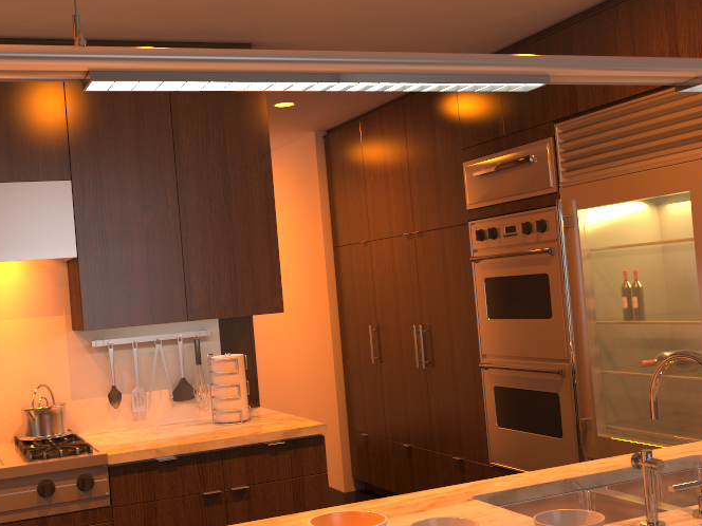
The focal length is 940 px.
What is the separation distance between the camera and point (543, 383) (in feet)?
15.0

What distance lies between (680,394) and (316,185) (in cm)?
350

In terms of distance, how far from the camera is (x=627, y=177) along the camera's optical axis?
13.0 feet

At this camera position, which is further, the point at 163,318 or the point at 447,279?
the point at 447,279

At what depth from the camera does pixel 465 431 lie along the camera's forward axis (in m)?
5.26

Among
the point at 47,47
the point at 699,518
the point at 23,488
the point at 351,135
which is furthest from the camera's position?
the point at 351,135

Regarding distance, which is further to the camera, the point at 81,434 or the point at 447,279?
the point at 447,279

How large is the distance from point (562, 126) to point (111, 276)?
2130mm

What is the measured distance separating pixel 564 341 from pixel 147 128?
6.98 ft

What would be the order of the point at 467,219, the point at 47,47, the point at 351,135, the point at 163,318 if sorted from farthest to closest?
1. the point at 351,135
2. the point at 467,219
3. the point at 163,318
4. the point at 47,47

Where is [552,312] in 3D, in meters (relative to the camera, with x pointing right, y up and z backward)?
(0.95, -0.23, -4.48)

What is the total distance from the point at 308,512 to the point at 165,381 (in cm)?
204

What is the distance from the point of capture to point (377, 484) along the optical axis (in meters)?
6.30

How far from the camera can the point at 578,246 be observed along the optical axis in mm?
4259

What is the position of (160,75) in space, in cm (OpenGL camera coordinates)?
(-31, 31, -151)

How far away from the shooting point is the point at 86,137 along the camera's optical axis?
12.6 feet

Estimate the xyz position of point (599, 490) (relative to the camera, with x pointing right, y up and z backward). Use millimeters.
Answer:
(653, -599, -2506)

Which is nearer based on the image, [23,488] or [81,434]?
[23,488]

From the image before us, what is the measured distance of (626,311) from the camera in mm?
4047

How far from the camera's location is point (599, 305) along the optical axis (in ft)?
13.8

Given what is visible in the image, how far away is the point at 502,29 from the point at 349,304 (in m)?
2.63

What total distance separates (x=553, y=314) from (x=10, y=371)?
248cm

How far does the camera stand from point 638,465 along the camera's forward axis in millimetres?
2004
